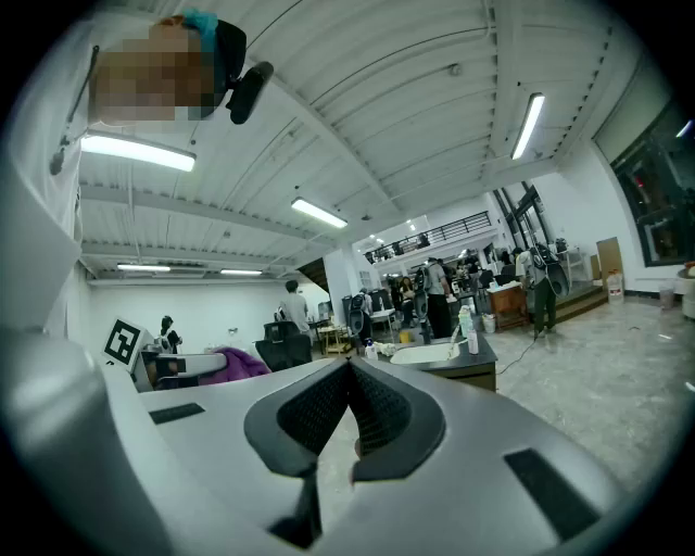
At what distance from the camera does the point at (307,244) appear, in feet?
14.1
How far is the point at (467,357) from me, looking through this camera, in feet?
2.4
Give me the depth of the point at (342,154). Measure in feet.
5.0
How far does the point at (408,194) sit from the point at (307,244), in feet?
9.0
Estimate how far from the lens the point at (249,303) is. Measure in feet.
15.4
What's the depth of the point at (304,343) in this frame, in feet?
4.5
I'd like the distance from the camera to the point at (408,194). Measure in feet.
9.5
